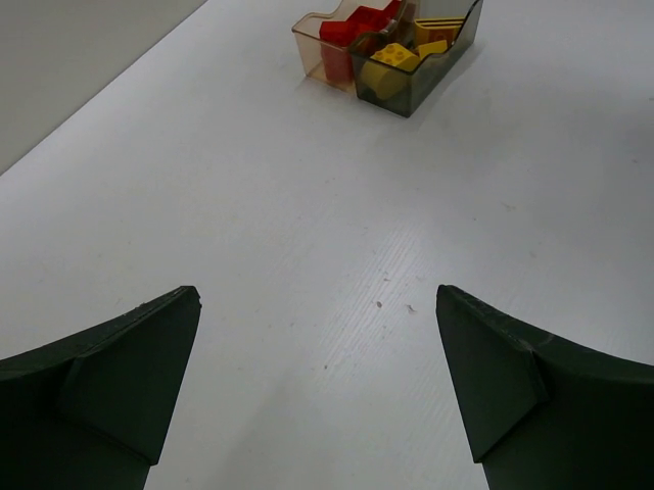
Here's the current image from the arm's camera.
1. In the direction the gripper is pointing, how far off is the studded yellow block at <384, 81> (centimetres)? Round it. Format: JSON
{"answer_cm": 32}
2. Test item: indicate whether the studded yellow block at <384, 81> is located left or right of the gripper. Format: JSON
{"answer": "right"}
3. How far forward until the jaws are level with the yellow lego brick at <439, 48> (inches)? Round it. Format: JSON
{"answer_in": 15}
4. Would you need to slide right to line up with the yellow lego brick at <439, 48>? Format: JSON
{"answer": true}
